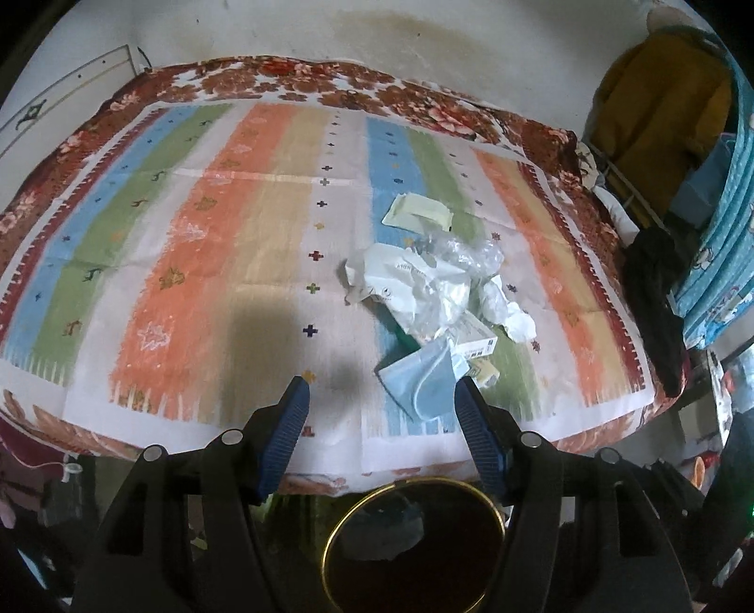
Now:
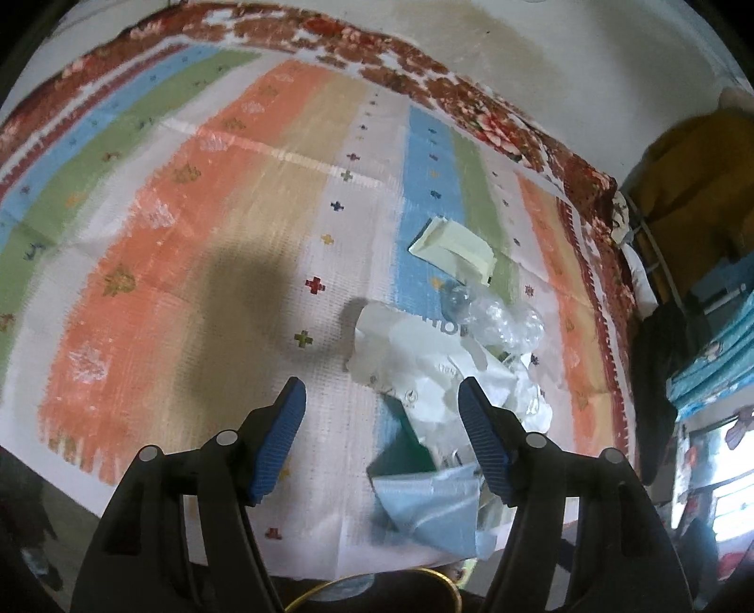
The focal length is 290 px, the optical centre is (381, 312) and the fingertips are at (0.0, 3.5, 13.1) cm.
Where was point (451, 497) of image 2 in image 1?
[434, 357]
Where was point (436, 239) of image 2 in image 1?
[401, 208]
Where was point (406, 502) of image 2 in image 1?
[406, 380]
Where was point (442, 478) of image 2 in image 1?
[426, 348]
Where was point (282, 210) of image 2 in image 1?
[283, 213]
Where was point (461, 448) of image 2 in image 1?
[438, 329]
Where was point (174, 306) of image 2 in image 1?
[217, 285]
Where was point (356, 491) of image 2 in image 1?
[368, 387]
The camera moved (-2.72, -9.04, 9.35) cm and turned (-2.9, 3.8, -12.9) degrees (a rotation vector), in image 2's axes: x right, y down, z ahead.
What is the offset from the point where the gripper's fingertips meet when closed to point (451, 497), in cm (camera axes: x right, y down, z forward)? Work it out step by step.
Same point in image 1: (434, 357)
Lens distortion: too large to triangulate
Depth by eye ≈ 16.8 cm
Right of the camera ≈ 4.9 cm
Down from the camera ≈ 12.9 cm
Offset = (right, down, depth) − fingertips = (4.9, 12.9, 16.8) − (0.0, 3.5, 13.1) = (4.9, 9.4, 3.7) cm
Would the fingertips close on that exact spot? no
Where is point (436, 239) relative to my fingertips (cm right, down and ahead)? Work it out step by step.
Same point in image 1: (401, 208)
Lens distortion: too large to triangulate
Depth by eye ≈ 34.4 cm
Right of the camera ≈ 6.8 cm
Down from the camera ≈ -8.9 cm
Offset = (right, down, depth) − fingertips = (6.8, -8.9, 34.4) − (0.0, 3.5, 13.1) = (6.8, -12.4, 21.3) cm
Would the fingertips close on that exact spot? no
